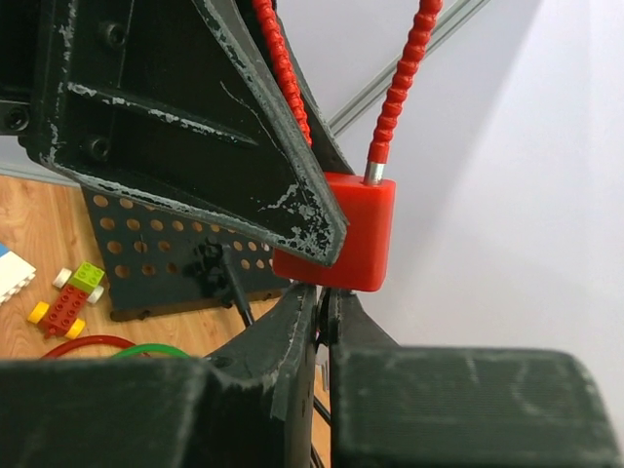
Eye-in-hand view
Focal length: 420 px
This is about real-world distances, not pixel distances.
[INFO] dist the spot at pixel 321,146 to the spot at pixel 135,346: 23.3 inches
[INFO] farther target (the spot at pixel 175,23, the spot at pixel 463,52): the spot at pixel 463,52
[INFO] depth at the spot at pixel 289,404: 2.8 inches
